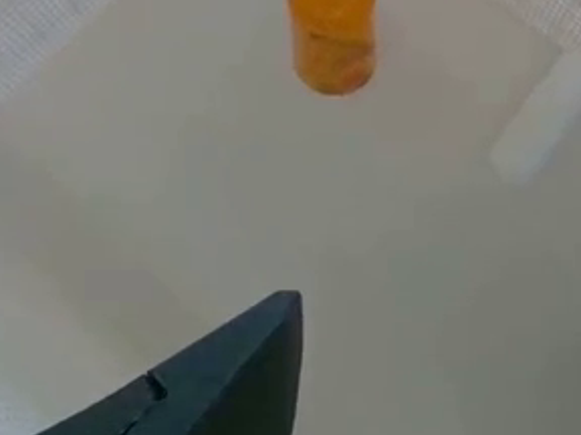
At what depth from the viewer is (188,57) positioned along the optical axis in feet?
1.130

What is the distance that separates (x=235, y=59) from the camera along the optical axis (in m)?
0.342

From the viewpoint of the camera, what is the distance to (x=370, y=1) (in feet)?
0.916

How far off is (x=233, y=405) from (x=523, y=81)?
0.294 meters

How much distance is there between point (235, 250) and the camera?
321mm

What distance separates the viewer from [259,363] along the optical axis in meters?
0.082

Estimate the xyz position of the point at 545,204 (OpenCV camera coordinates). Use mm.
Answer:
(126, -7, 309)

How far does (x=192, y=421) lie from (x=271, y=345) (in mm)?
21

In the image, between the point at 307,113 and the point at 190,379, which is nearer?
the point at 190,379

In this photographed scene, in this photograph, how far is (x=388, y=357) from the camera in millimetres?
303

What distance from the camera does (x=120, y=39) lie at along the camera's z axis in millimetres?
349

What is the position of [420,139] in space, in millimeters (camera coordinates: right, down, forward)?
(66, -39, 324)

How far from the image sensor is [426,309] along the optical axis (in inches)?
12.02

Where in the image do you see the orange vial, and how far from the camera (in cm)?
(331,25), 28.2 cm

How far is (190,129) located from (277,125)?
4.2cm

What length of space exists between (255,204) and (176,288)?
0.054m

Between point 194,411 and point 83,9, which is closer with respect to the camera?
point 194,411
